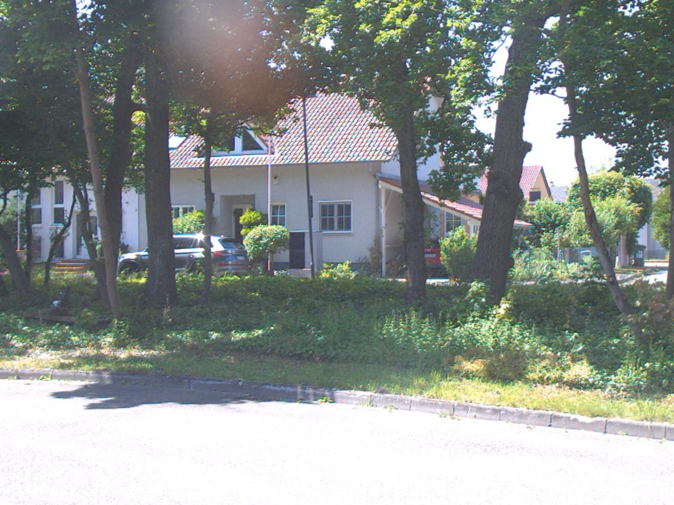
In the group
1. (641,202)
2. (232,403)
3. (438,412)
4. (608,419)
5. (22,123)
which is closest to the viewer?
(608,419)

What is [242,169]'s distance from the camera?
37314 mm

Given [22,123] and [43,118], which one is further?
[22,123]

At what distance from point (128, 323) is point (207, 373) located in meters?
3.63

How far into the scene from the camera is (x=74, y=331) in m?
14.1

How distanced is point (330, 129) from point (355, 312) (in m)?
22.4

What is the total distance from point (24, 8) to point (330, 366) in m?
6.42

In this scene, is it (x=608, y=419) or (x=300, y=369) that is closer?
(x=608, y=419)

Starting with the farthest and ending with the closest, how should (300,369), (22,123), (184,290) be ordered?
(184,290) > (22,123) > (300,369)

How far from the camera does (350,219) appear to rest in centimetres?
3545

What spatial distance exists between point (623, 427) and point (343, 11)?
5.69m

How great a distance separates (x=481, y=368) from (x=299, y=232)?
23603 mm

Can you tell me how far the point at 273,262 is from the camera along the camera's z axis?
33.9 m

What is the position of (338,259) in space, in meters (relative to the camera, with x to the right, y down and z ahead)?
(0.04, 0.24, 35.59)

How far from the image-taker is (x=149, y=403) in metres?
9.59

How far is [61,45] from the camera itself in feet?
39.0

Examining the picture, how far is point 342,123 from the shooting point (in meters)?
37.3

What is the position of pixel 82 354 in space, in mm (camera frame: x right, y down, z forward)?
(-3502, 1347, 12996)

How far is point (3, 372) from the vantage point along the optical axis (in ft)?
39.1

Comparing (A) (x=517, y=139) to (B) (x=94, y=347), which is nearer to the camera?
(B) (x=94, y=347)

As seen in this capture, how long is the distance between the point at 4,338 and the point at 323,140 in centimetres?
2350

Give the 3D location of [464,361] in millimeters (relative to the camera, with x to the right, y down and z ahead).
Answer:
(1406, 1148, 10124)

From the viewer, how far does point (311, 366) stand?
10988mm
